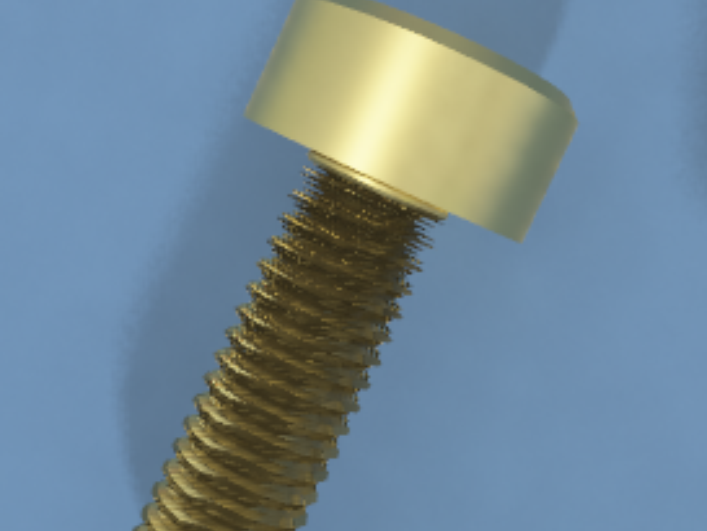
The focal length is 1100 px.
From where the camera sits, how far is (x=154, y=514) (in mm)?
140

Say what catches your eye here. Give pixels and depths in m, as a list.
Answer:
- bolt [301,353]: 0.134 m

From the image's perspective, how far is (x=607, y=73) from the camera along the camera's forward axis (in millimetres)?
149

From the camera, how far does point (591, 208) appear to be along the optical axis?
0.149 meters

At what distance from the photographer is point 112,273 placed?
0.561 ft

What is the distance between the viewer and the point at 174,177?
0.168m

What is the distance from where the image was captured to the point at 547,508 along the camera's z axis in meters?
0.149

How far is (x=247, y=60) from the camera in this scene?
166 millimetres
